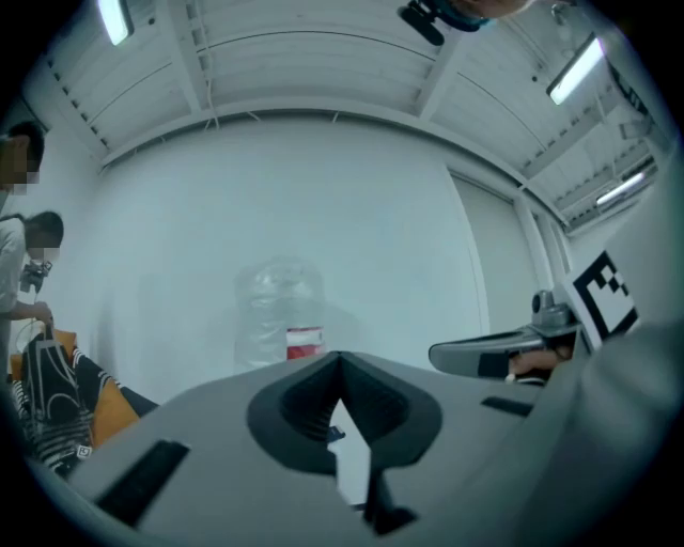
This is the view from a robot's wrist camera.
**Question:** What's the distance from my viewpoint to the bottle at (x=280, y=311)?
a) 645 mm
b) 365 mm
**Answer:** b

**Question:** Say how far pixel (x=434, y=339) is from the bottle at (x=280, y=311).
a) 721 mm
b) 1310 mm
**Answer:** a

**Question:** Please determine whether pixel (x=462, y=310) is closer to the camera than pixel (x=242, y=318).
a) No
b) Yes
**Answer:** a

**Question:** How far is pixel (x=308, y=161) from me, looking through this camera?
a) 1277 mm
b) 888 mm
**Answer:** b

